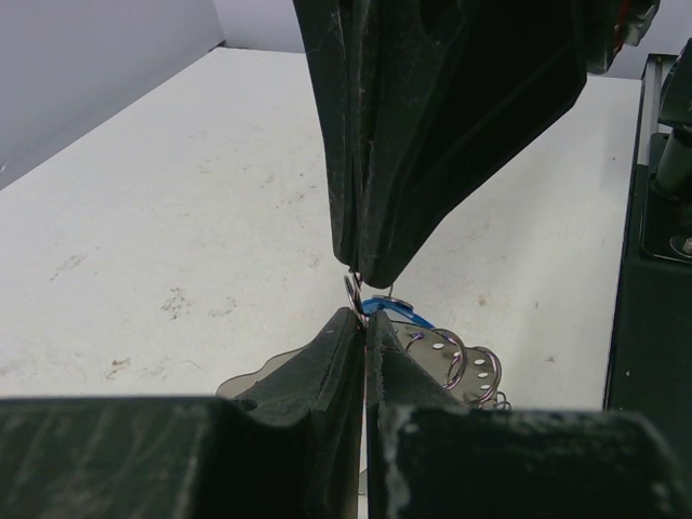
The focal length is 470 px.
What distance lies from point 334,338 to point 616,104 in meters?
0.59

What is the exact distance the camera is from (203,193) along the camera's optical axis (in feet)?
1.78

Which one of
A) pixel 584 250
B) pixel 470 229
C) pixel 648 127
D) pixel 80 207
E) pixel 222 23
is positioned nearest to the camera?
pixel 584 250

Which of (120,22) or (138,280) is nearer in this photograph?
(138,280)

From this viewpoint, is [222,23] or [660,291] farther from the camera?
[222,23]

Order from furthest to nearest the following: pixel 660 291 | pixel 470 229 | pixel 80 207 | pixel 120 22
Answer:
pixel 120 22
pixel 80 207
pixel 470 229
pixel 660 291

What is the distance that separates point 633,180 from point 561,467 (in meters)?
0.52

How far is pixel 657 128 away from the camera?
0.50 metres

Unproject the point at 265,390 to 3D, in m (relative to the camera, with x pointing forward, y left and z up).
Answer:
(0.083, 0.014, -0.023)

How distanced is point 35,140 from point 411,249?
0.73 meters

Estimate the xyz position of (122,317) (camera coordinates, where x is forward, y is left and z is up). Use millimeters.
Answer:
(422, 194, -51)

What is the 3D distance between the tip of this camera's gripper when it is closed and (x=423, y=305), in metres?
0.24

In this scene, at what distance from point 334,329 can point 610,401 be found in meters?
0.26

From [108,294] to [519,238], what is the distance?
382mm

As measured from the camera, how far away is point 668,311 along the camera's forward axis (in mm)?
336

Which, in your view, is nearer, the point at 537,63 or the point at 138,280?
the point at 537,63

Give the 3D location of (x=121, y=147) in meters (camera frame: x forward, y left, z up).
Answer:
(0.649, 0.299, 0.150)

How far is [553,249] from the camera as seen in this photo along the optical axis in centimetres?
40.1

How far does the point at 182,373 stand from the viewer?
1.211 feet

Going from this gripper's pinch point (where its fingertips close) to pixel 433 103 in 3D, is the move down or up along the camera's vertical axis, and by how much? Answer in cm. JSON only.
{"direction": "up", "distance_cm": 4.9}

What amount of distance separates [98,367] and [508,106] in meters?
0.38

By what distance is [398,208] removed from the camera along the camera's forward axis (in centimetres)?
11.1

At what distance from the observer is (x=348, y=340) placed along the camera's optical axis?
11.4 cm

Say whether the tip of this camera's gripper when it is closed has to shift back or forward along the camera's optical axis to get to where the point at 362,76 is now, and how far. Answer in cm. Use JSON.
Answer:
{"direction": "back", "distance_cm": 5.5}

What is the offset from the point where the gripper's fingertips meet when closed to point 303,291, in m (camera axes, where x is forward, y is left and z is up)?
(0.262, 0.042, -0.009)

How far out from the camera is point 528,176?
0.48 m

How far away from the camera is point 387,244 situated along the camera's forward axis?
119mm
